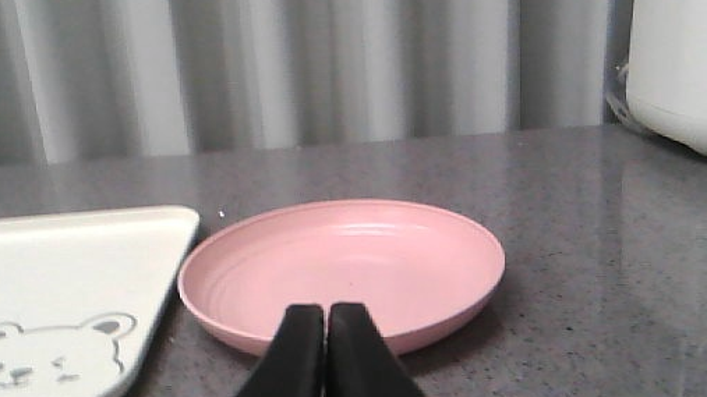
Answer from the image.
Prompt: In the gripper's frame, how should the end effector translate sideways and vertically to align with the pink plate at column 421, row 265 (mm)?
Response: 63 to the right, 140 down

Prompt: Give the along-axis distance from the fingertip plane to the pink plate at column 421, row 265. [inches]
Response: 11.6

